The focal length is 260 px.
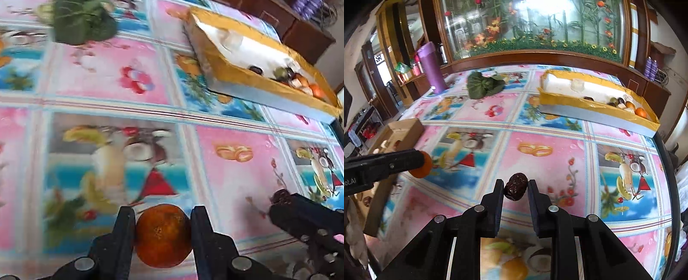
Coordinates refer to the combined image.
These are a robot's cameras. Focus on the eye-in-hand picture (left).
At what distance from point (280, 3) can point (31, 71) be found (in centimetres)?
145.7

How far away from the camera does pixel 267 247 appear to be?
0.726 feet

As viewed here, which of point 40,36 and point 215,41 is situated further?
point 215,41

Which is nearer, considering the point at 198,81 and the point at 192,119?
the point at 192,119

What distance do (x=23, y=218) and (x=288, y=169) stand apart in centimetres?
29.1

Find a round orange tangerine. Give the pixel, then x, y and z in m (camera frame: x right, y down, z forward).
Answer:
(163, 235), at (-0.004, 0.043, 0.111)

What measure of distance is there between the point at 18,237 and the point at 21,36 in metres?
0.244

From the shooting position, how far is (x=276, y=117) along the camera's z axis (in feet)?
1.204

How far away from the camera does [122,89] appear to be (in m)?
0.272

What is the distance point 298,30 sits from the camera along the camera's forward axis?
4.206ft

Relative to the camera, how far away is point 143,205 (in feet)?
0.662

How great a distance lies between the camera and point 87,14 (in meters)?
0.291

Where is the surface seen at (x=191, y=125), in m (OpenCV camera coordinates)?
(0.021, -0.015, 0.277)

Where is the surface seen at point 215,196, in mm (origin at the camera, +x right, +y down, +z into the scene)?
(41, 52, 235)

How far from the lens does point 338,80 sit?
1.379 meters

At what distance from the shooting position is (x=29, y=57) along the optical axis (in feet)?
0.823

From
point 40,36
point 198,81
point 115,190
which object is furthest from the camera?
point 198,81

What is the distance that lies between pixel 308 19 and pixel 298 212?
1.523 m
